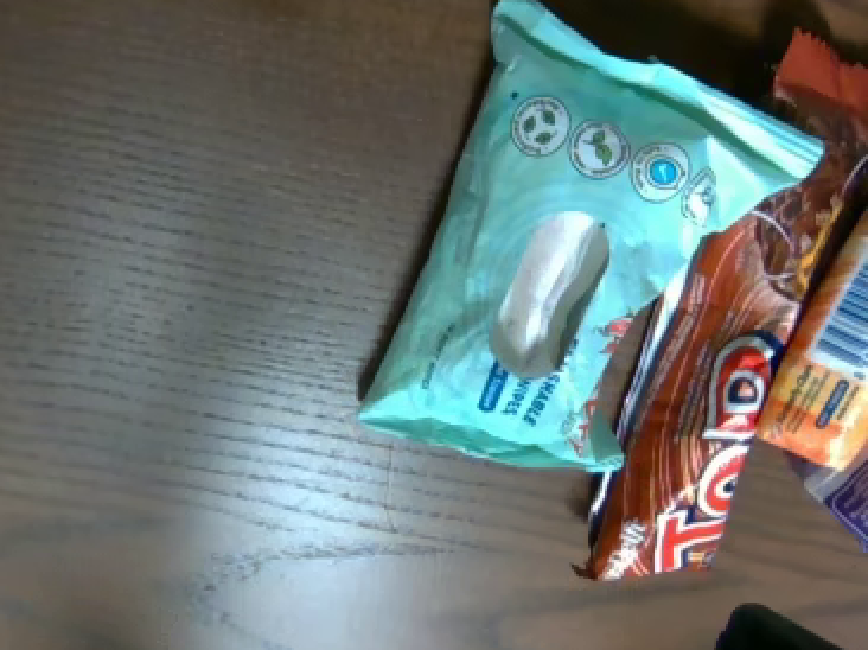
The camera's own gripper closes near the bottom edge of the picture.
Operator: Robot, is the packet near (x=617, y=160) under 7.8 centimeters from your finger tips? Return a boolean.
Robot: False
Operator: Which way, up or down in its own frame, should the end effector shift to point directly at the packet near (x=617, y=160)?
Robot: Up
